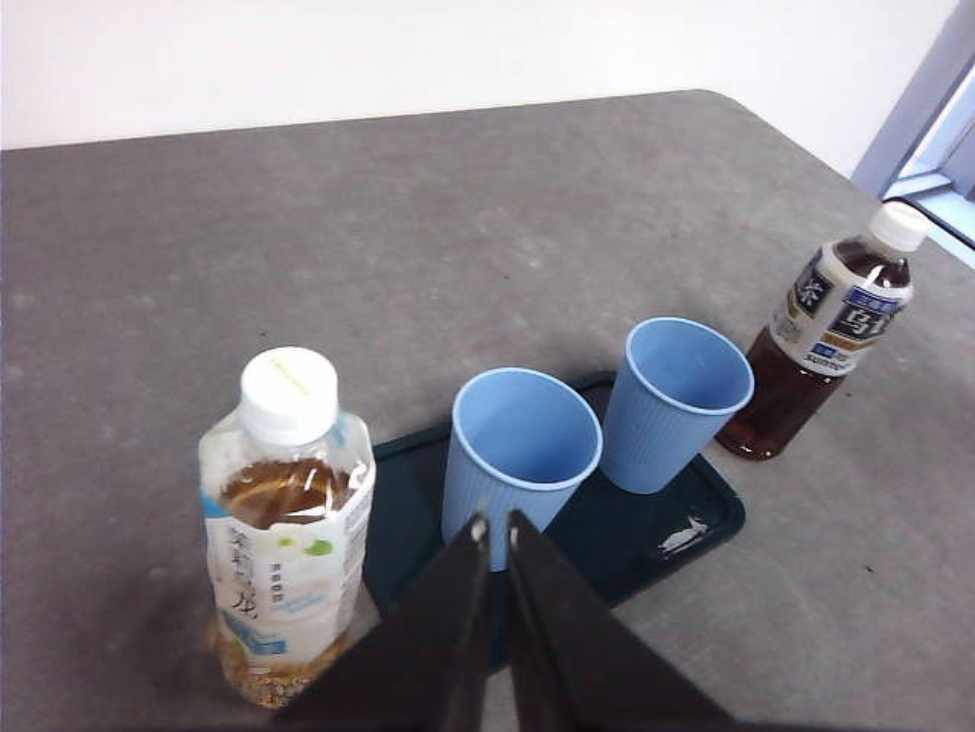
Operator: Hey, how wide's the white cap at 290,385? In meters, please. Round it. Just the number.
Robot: 0.03
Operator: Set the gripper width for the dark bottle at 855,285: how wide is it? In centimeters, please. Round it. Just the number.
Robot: 6
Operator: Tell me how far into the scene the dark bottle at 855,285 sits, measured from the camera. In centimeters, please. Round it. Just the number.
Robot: 43
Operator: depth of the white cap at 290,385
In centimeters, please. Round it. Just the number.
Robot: 23
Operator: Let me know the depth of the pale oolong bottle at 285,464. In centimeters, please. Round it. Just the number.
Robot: 24
